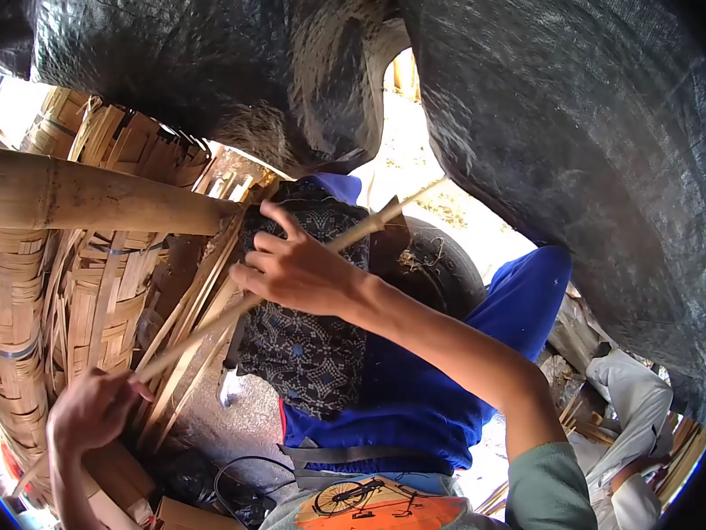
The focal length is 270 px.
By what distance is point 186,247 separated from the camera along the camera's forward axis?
591mm

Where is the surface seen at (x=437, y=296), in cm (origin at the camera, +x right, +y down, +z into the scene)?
(23.2, 8.6, 71.1)

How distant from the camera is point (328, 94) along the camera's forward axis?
0.472m

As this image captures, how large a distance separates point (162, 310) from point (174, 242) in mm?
189

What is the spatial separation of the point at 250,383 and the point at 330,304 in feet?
1.380

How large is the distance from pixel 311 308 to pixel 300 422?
0.242 metres

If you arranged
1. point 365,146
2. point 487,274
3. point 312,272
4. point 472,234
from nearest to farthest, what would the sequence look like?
point 312,272
point 365,146
point 487,274
point 472,234

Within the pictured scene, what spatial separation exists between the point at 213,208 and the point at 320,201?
0.216 meters

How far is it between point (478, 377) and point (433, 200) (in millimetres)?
815

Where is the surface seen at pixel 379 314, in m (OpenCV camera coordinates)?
(0.026, 0.048, 0.263)

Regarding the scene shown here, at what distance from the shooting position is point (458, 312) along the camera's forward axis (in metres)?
0.681

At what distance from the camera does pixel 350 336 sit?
36.2 cm

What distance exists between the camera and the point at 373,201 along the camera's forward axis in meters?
1.098

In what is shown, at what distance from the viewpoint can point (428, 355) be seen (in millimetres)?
261

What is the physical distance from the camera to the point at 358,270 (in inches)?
10.85

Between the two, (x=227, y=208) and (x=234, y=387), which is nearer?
(x=227, y=208)

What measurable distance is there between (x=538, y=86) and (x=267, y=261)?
13.85 inches

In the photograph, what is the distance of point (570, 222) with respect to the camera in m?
0.365

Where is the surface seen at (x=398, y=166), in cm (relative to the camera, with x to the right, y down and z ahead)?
(19.0, -39.9, 105.2)

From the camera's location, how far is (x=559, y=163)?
10.98 inches

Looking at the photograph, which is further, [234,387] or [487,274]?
[487,274]

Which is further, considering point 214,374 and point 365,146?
point 365,146

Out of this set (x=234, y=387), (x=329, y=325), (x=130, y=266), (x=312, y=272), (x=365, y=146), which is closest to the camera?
(x=312, y=272)
